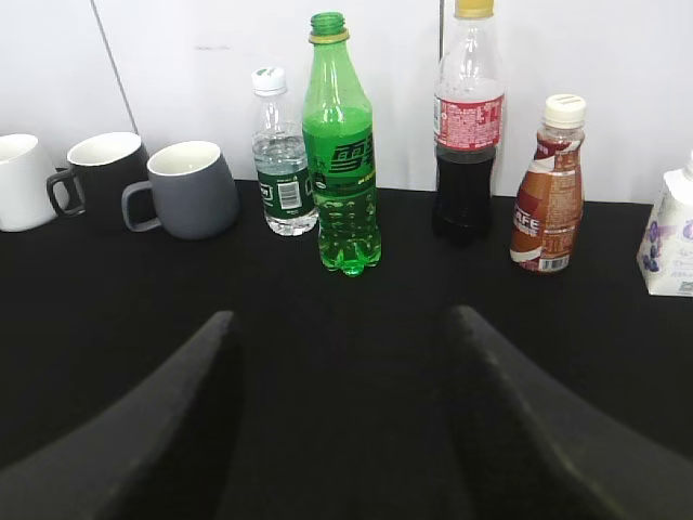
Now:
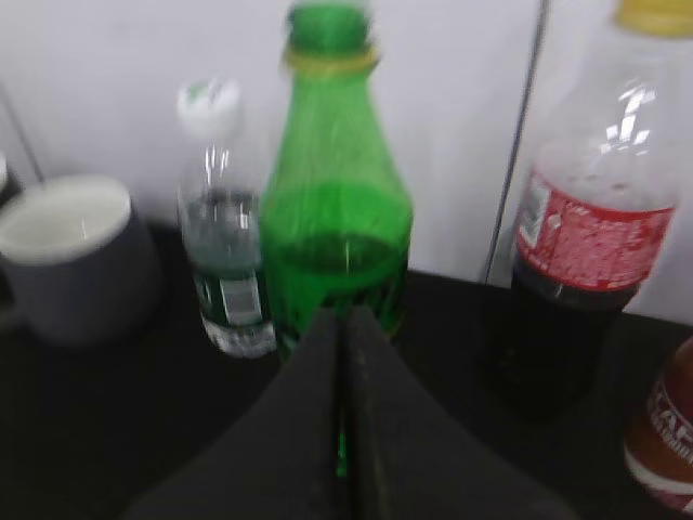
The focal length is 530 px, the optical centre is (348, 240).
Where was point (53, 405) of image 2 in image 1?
[189, 262]
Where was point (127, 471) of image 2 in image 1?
[238, 282]
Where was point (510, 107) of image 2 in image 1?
[433, 76]
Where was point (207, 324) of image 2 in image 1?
[269, 220]
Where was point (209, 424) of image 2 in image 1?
[278, 261]
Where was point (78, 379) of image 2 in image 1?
[200, 251]
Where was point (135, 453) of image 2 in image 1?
[240, 275]
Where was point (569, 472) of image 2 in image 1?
[476, 260]
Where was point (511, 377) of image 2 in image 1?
[447, 226]
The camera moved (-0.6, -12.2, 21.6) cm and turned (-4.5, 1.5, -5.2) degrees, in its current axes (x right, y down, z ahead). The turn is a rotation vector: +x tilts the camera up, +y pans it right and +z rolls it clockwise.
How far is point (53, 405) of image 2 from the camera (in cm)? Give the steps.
Same point in image 1: (189, 262)
Lens distortion: small
Without the rotation = (189, 262) rotated by (4.5, -1.5, 5.2) degrees = (174, 205)
Parallax in y = 205 - 405 = -200 px
Pixels from centre = 205 - 240 = -35 px
Depth = (focal length × move down - pixels from centre × move ahead) / parallax = (530 × (-12.2) - (-35) × 21.6) / (-200) = (-6466 - (-756)) / (-200) = -5710 / (-200) = 28.6 cm
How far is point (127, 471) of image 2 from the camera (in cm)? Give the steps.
Same point in image 1: (238, 282)
Lens distortion: small
Without the rotation = (238, 282) rotated by (4.5, -1.5, 5.2) degrees = (222, 230)
Parallax in y = 230 - 471 = -241 px
Pixels from centre = 230 - 240 = -10 px
Depth = (focal length × move down - pixels from centre × move ahead) / parallax = (530 × (-12.2) - (-10) × 21.6) / (-241) = (-6466 - (-216)) / (-241) = -6250 / (-241) = 25.9 cm
